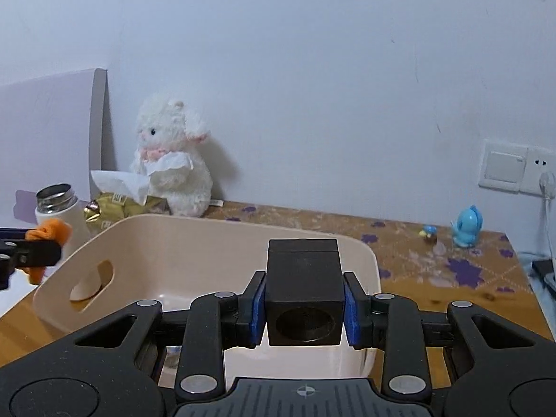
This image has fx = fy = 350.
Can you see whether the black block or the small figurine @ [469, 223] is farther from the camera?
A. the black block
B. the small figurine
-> B. the small figurine
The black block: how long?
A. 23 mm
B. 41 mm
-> B. 41 mm
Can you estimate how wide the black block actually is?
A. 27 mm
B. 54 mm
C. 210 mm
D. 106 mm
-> A. 27 mm
